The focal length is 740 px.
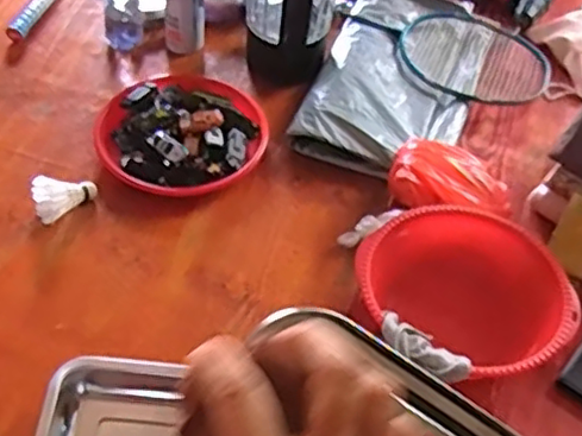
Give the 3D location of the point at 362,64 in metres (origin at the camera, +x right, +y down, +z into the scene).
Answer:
(0.111, -0.245, 1.212)

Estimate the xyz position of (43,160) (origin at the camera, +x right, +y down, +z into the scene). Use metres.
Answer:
(-0.367, -0.085, 1.068)

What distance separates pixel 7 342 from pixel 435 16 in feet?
2.933

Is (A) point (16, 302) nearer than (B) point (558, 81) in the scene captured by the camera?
Yes

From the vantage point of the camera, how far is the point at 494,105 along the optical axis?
1.221m

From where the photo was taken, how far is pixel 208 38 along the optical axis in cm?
130.3

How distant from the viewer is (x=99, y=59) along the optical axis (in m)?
1.249

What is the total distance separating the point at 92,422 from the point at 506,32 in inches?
37.42

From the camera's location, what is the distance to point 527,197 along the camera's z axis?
1.083 metres

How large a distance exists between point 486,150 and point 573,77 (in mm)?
238

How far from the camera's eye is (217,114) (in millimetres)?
1093

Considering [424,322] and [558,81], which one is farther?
[558,81]

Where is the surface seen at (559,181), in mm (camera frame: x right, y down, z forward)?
(353, -48, 1028)

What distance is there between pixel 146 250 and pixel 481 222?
421 millimetres

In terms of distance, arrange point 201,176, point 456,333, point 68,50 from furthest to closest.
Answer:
1. point 68,50
2. point 201,176
3. point 456,333

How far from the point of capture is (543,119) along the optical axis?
1216 millimetres

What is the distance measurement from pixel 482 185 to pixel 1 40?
82.8cm

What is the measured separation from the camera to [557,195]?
3.377 ft

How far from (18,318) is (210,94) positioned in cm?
45.9

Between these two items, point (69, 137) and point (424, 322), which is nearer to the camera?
point (424, 322)

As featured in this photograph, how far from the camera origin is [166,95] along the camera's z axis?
3.740 ft

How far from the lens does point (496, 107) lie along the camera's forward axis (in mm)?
1216

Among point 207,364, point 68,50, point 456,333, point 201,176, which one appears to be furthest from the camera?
point 68,50
